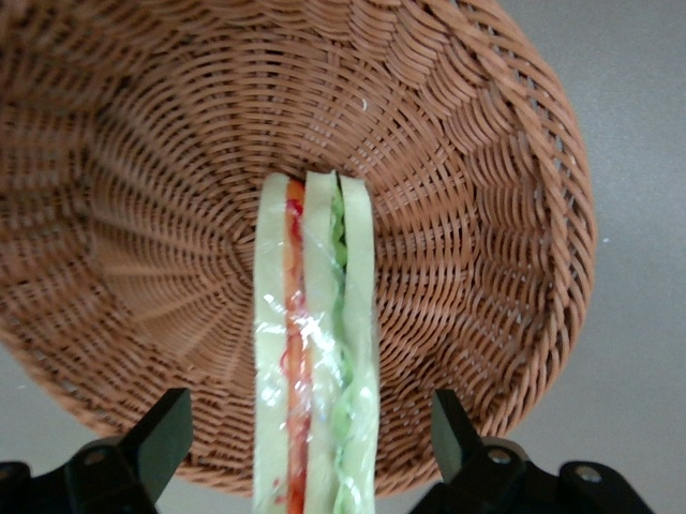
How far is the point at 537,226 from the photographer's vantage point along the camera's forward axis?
0.567 ft

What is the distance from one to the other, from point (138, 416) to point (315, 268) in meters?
0.169

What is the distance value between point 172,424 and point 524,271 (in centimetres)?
15.6

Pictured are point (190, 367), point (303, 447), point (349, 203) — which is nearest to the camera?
point (303, 447)

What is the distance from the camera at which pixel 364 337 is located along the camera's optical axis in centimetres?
17.1

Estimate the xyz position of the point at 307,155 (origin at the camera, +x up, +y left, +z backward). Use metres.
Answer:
(0.052, 0.019, -0.202)

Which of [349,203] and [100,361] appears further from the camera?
[100,361]

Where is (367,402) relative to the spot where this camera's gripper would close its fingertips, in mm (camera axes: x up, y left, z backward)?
(-3, -21, -2)

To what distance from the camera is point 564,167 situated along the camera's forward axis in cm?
15.4

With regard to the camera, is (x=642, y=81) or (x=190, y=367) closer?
(x=642, y=81)

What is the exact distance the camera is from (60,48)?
173 millimetres

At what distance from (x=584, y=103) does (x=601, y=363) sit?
0.154m

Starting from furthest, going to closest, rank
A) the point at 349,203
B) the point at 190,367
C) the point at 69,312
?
the point at 190,367
the point at 69,312
the point at 349,203

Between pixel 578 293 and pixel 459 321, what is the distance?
72 mm

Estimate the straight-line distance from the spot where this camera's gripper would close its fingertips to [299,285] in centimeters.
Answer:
4.4

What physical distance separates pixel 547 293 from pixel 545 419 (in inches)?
5.40

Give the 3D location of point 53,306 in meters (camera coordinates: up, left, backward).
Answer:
(-0.025, 0.166, -0.234)

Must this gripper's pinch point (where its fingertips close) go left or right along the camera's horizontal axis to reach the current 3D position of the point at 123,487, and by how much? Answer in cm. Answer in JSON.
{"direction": "left", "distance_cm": 3.6}

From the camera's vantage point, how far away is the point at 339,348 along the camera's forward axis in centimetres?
16.5

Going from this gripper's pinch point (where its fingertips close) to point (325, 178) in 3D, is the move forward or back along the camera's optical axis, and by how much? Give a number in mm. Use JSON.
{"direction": "forward", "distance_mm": 22}

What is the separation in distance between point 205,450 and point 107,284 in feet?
0.390

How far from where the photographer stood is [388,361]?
0.251 metres

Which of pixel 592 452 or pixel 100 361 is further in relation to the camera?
pixel 592 452

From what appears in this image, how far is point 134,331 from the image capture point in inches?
10.30

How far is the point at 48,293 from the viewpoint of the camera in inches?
9.11

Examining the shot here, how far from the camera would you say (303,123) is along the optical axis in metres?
0.197

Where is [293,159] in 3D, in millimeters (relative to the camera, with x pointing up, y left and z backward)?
(51, 26, -203)
